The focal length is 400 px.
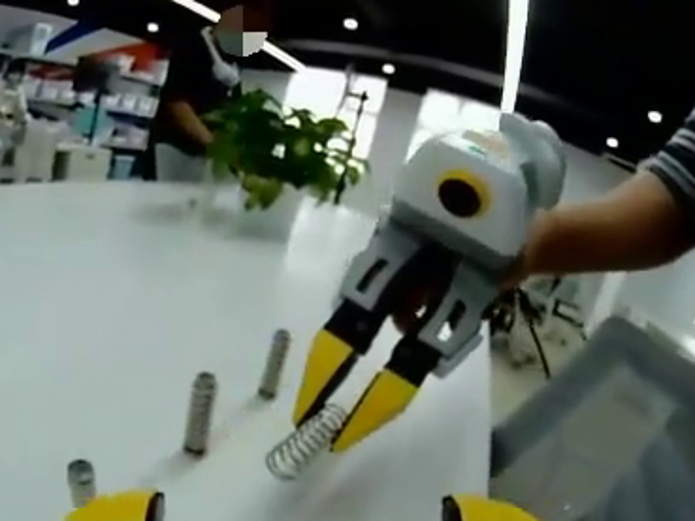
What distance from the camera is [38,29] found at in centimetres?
308.7

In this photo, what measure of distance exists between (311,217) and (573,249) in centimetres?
113.5

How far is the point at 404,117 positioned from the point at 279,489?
17.763ft

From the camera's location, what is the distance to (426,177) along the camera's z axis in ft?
0.66

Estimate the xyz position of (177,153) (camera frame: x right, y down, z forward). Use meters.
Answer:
(-0.638, -0.430, 1.403)

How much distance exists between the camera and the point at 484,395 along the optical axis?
418 mm

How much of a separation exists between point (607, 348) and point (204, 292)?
1.494 ft

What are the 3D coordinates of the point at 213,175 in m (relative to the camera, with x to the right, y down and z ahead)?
(-0.290, -0.193, 0.835)

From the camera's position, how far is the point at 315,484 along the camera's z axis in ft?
0.73

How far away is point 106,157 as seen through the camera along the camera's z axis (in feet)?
9.43

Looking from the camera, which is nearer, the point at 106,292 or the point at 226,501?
the point at 226,501

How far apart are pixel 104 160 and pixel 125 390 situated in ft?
10.97

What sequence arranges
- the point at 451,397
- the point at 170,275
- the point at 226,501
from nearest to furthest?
the point at 226,501, the point at 451,397, the point at 170,275

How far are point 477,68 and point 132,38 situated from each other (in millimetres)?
4429

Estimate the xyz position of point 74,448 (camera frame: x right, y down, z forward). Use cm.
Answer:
(-16.3, 10.8, 17.8)

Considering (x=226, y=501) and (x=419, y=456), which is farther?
(x=419, y=456)

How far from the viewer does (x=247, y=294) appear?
518 mm

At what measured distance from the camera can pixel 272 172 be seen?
827 mm

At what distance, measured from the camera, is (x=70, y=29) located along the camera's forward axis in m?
3.54

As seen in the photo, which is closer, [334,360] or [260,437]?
[334,360]

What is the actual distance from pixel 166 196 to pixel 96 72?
3.15 m

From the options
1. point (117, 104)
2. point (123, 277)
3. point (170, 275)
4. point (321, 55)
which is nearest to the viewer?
point (123, 277)

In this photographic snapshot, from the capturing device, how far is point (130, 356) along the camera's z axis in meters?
0.29
